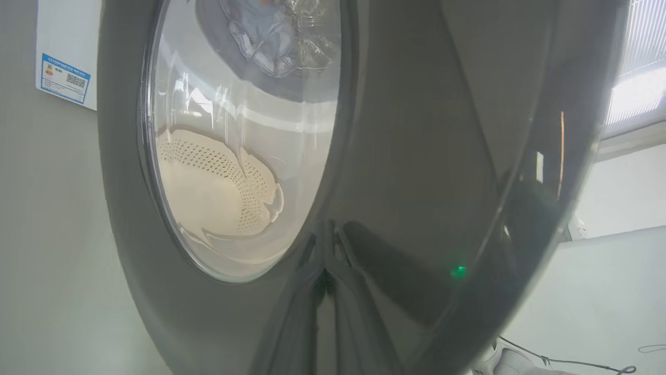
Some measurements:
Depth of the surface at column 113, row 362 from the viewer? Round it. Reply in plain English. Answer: That's 44 centimeters.
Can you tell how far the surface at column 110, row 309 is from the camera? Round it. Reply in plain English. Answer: Estimated at 47 centimeters.
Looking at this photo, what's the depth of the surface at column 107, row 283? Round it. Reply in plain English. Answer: The depth is 48 centimeters.
